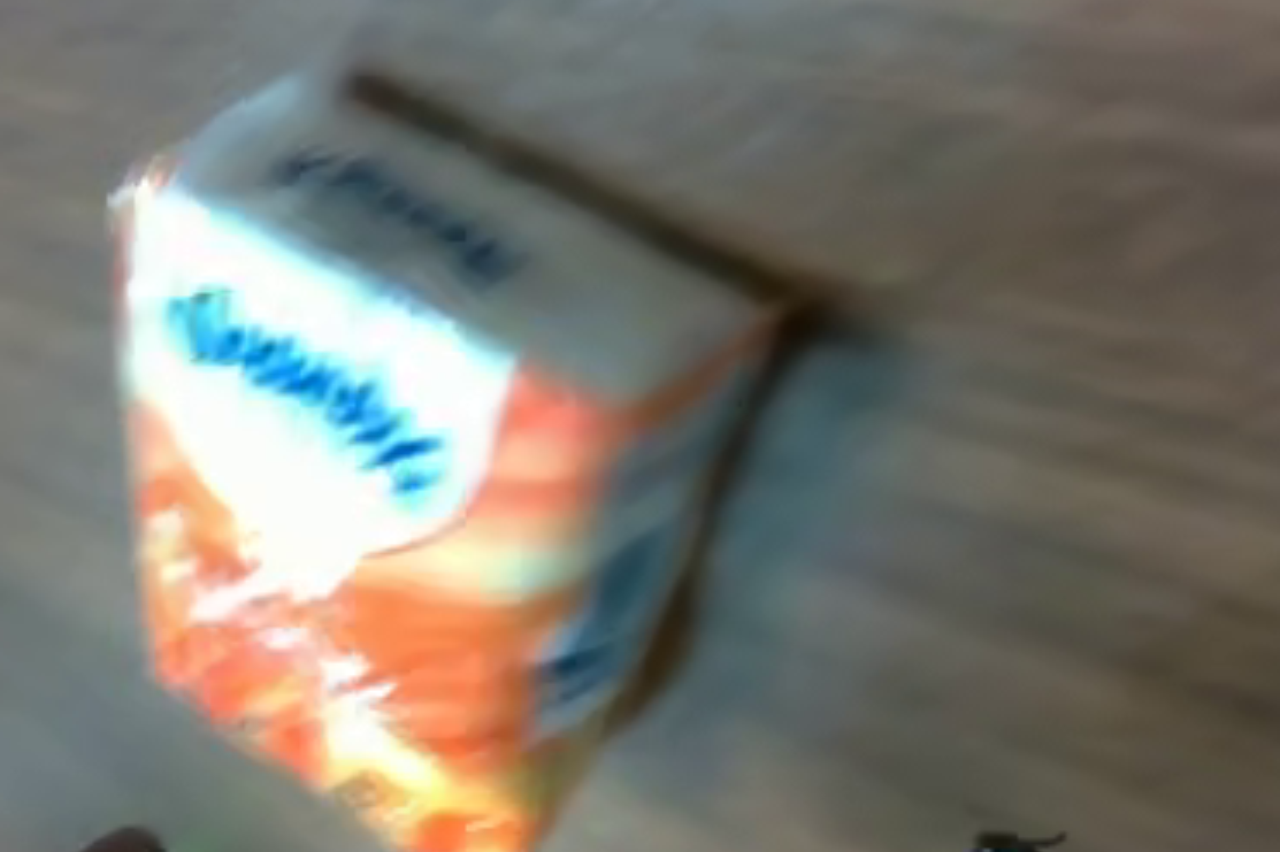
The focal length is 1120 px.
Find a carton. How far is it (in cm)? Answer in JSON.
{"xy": [422, 560], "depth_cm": 9.3}
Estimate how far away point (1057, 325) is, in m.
0.08
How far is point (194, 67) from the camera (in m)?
0.12
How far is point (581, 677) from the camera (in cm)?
10.9
